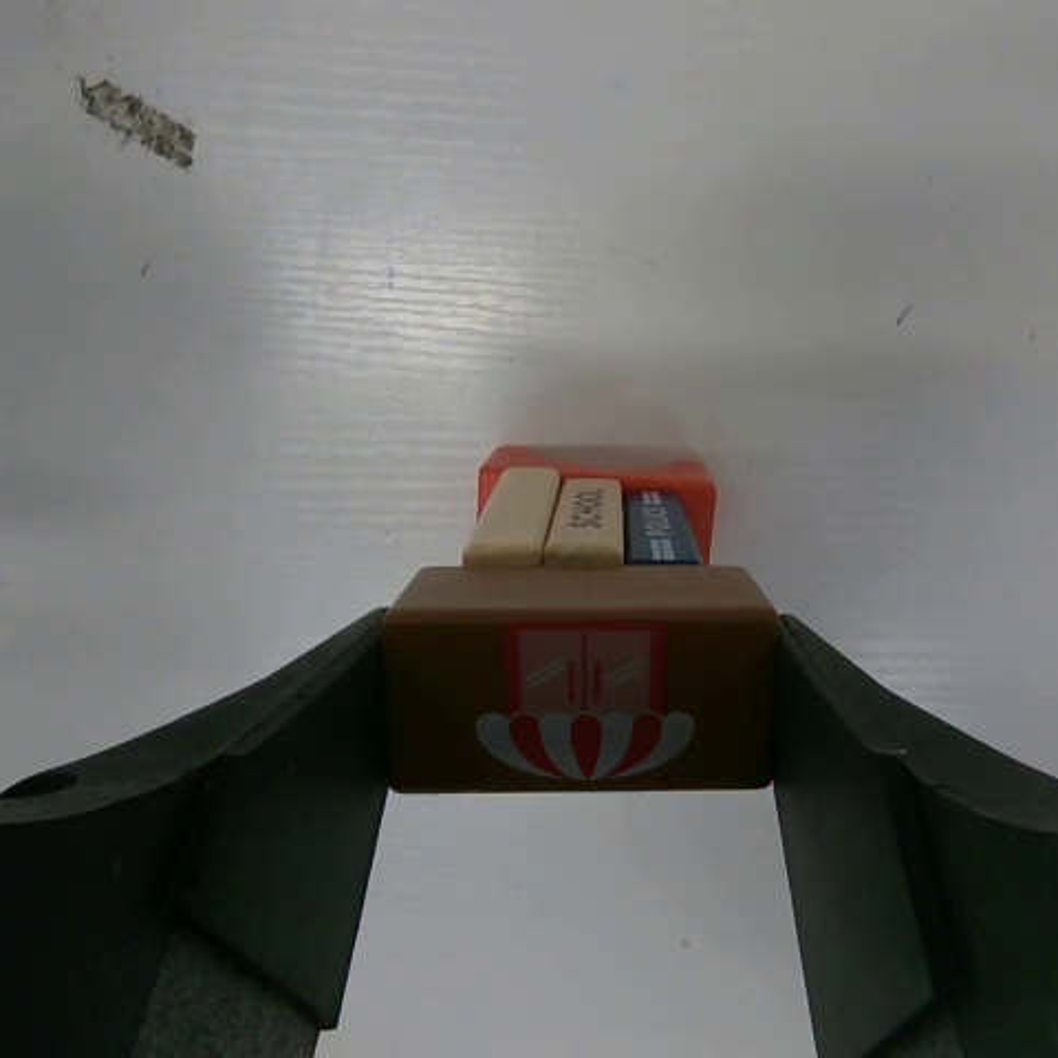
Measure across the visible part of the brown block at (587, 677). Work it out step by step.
True size: about 5.8 cm
Opposite edges: (387, 680), (772, 676)
Size in pixels = sqrt((772 - 387)^2 + (680 - 676)^2) = 385 px
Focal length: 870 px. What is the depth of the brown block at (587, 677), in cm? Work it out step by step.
Depth = focal length * true size / size in pixels = 870 * 5.8 / 385 = 13.1 cm
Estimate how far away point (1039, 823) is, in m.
0.062
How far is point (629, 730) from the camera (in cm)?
13.0
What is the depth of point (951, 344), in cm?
23.5
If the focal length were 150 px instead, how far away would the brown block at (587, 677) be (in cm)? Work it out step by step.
Depth = focal length * true size / size in pixels = 150 * 5.8 / 385 = 2.3 cm
